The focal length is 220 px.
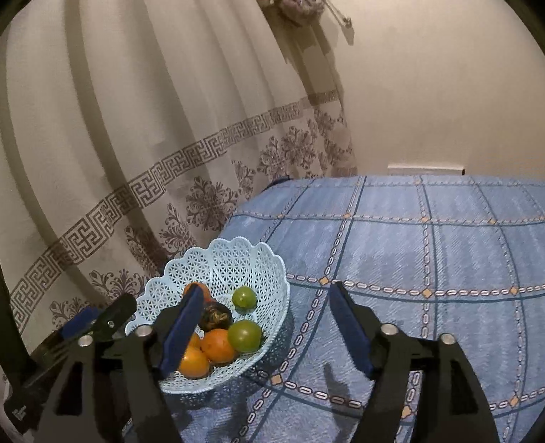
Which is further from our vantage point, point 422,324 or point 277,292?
point 277,292

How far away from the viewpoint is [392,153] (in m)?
0.895

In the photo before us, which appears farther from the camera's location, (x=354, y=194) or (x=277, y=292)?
(x=354, y=194)

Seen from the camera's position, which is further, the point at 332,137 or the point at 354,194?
the point at 332,137

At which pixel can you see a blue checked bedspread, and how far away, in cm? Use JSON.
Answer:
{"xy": [429, 249], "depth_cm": 22.5}

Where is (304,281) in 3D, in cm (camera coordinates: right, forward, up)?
(4.0, 26.3, -7.4)

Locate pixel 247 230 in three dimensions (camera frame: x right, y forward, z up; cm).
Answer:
(-4.5, 39.3, -1.6)

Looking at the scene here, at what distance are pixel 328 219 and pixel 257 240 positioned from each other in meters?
0.120

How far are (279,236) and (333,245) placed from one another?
0.092 metres

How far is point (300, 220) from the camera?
0.367m

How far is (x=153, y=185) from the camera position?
30.3 centimetres

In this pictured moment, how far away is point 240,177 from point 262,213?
18.3 centimetres

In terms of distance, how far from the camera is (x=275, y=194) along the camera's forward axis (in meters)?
0.483

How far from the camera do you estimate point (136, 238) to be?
1.157 feet

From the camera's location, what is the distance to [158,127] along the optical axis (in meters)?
0.357

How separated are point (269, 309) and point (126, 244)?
245 mm

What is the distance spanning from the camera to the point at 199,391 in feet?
0.413

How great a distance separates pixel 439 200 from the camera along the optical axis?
11.35 inches
